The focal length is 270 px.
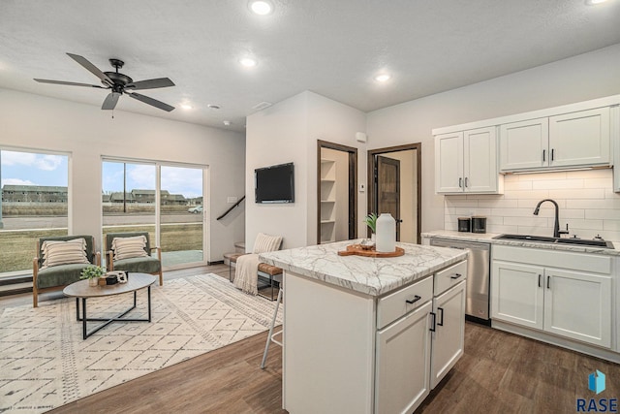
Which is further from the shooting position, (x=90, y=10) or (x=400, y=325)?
(x=90, y=10)

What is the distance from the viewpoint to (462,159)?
3344 mm

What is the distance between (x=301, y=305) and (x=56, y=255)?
4.06 m

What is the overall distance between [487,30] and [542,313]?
264 centimetres

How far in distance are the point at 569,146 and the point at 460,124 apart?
1.14 m

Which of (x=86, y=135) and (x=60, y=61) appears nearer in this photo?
(x=60, y=61)

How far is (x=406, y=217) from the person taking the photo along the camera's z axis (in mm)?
5469

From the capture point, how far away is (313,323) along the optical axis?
152cm

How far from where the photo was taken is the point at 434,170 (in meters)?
3.77

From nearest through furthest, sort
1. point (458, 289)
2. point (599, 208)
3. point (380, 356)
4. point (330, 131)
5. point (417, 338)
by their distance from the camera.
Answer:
point (380, 356) → point (417, 338) → point (458, 289) → point (599, 208) → point (330, 131)

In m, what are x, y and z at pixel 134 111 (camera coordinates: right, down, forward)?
(-3.07, -1.68, 4.79)

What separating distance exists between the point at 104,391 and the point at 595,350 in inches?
156

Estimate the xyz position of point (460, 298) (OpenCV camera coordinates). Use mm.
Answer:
(1111, 671, 2021)

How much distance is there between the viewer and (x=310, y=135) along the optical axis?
3.87 m

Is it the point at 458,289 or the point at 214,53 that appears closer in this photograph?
the point at 458,289

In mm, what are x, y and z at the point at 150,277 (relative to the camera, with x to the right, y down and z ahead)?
(-1915, 850, 3295)

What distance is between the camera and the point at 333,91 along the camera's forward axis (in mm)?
3871

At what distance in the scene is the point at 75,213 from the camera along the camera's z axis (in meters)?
4.36

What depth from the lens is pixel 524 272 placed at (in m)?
2.64

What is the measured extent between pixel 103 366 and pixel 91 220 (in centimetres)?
316

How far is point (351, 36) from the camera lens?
257cm

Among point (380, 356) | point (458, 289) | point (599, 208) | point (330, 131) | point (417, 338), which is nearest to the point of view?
point (380, 356)

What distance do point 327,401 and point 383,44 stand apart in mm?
2969
